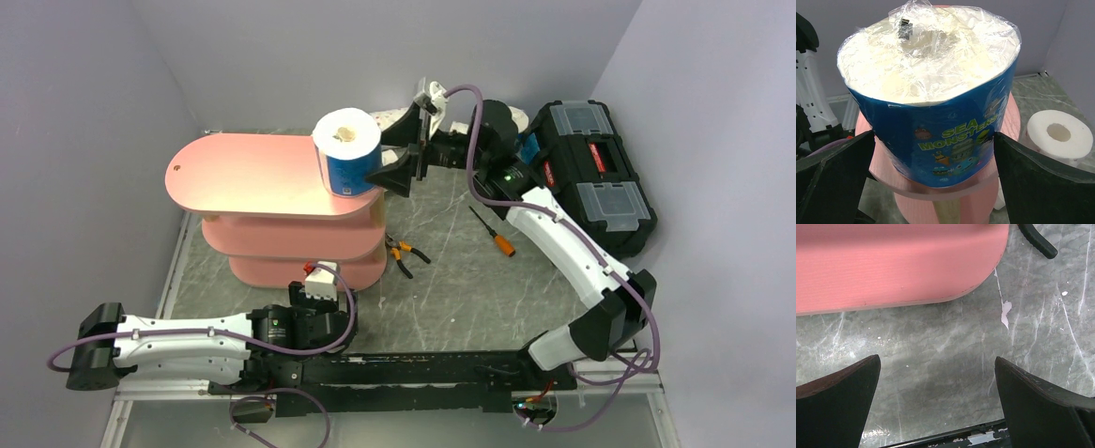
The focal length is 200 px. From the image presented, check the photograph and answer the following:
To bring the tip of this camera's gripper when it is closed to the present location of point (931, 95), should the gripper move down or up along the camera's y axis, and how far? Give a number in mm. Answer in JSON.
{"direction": "up", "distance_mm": 25}

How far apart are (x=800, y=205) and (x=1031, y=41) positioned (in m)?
0.83

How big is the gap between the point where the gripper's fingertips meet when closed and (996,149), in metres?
0.05

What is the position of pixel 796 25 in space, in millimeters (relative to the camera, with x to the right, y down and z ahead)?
(-315, -182, 414)

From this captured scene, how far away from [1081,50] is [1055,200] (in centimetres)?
71.9

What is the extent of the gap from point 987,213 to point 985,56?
11.06 inches

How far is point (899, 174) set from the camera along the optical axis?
0.18 meters

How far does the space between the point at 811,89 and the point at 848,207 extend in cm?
45.7

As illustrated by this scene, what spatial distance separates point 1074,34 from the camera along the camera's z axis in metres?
0.65

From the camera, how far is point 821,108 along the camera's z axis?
47.7cm

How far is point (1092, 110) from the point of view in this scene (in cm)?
62.6

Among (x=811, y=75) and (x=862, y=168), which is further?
(x=811, y=75)

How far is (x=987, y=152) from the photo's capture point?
5.87 inches

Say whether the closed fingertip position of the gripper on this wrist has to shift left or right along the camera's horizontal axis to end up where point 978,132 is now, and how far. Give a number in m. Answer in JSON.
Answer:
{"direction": "right", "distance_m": 0.029}

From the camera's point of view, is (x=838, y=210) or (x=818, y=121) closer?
(x=838, y=210)

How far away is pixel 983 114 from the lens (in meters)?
0.11

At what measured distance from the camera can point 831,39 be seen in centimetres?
63.3

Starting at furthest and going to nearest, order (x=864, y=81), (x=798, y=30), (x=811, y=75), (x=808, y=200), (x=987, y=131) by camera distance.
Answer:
(x=811, y=75) > (x=798, y=30) > (x=987, y=131) > (x=864, y=81) > (x=808, y=200)

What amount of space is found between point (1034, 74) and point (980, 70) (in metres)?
0.82

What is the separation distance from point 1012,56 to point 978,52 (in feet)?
0.05

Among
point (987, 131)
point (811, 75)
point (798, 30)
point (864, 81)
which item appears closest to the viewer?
point (864, 81)

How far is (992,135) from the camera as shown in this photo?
0.444ft

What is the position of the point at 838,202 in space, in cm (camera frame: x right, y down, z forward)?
(-5.3, 4.4, 9.7)

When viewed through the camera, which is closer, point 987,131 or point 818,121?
point 987,131

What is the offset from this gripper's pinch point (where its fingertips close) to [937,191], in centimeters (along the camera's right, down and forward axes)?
(0.3, 4.7, 1.6)

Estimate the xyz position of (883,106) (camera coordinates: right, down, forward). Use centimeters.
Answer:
(-2.8, -0.2, 9.2)

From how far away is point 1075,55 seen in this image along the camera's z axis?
65.9 centimetres
